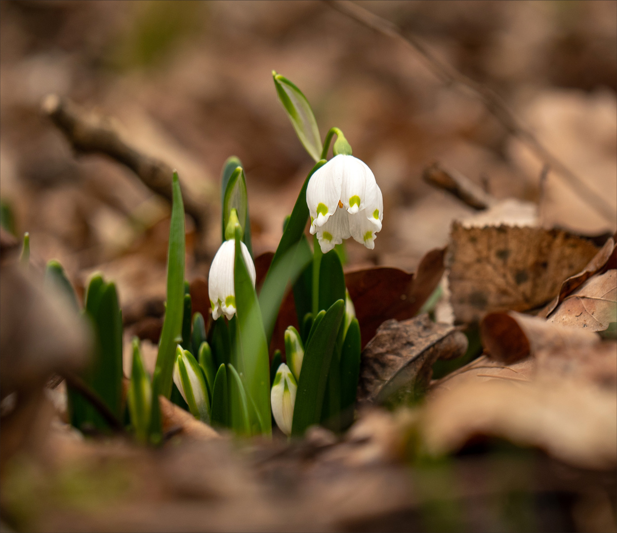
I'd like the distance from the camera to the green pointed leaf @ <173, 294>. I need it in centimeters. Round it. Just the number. 24
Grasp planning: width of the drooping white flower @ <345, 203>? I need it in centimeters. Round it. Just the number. 2
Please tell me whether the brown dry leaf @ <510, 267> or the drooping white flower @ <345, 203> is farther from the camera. brown dry leaf
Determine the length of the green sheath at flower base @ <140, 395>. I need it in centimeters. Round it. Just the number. 3
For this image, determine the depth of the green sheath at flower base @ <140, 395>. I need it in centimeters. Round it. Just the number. 22
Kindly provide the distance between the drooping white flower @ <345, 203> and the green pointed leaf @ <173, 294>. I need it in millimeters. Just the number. 55
